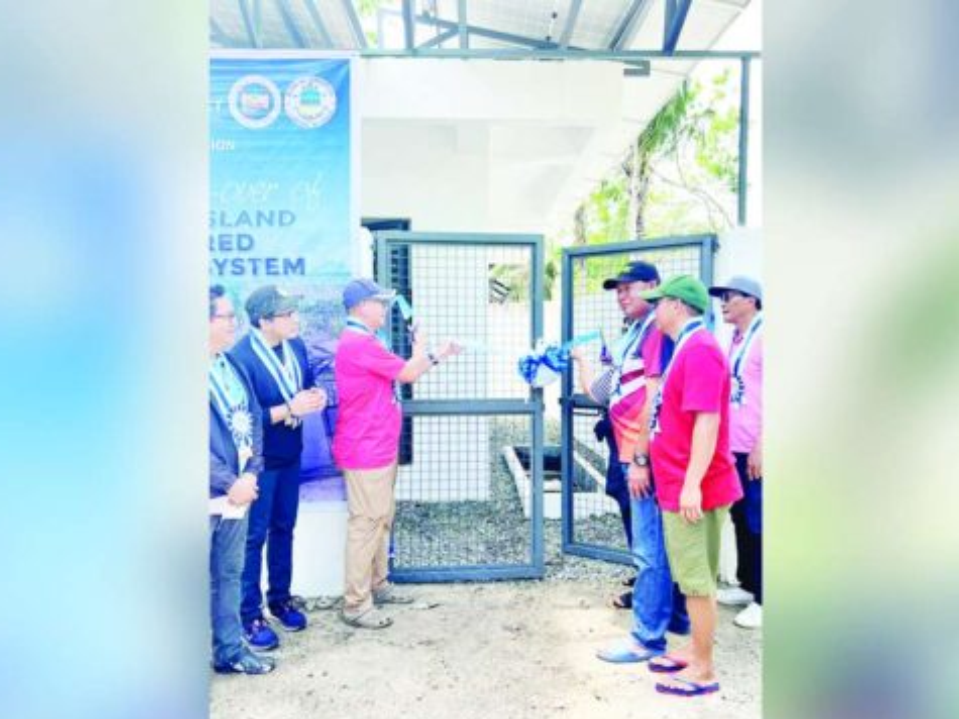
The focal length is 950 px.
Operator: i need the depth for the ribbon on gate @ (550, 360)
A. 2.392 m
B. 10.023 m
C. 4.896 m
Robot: C
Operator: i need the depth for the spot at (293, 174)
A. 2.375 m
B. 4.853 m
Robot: B
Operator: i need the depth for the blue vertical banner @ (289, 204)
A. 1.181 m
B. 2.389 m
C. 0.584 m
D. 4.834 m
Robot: D
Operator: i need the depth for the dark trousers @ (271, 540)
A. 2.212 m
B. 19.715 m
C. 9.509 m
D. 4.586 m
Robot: D
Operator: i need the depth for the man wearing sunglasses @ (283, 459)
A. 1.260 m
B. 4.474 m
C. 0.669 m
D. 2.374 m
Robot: B
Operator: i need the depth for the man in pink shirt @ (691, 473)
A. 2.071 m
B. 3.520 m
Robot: B
